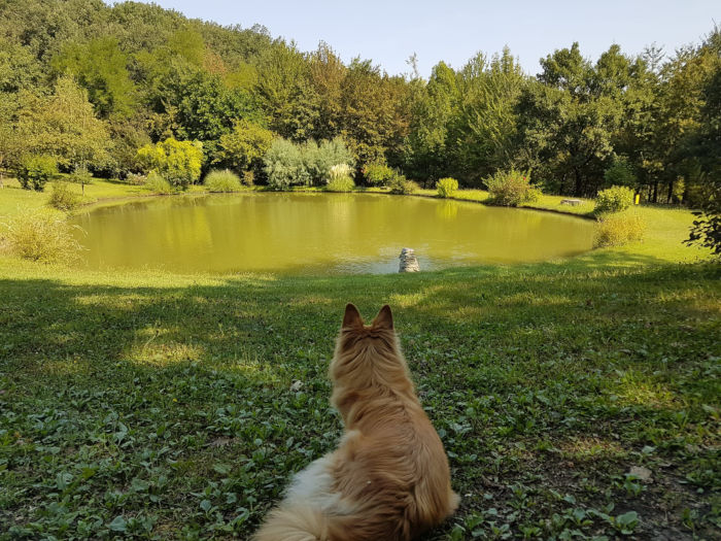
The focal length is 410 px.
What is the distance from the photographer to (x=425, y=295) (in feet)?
28.5

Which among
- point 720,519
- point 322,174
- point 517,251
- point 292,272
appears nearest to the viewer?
point 720,519

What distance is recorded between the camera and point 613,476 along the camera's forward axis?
103 inches

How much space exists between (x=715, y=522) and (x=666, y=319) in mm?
4154

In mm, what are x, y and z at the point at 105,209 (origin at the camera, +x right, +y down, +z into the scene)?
(-18468, -4402, 29922)

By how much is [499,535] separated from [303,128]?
51.8 m

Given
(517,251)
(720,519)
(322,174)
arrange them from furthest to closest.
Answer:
(322,174), (517,251), (720,519)

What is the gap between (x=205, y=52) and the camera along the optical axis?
65625 mm

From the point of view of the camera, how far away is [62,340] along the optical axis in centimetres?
566

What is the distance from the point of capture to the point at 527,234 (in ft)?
71.2

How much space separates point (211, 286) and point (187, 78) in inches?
1773

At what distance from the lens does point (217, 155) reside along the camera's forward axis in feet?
149

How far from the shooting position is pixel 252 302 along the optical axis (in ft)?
27.6

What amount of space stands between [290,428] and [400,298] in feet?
17.2

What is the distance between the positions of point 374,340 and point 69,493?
7.36 feet

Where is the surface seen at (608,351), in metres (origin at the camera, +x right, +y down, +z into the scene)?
(2.81, 0.92, 4.68)

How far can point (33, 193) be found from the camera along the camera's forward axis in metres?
27.5

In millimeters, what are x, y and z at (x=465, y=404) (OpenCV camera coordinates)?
(954, 1222, 3770)

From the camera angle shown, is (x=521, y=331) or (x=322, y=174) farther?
(x=322, y=174)

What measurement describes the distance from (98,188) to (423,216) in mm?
31435

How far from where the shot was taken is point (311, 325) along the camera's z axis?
6.77 meters

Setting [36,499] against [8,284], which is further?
[8,284]

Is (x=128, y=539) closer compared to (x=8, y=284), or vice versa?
(x=128, y=539)
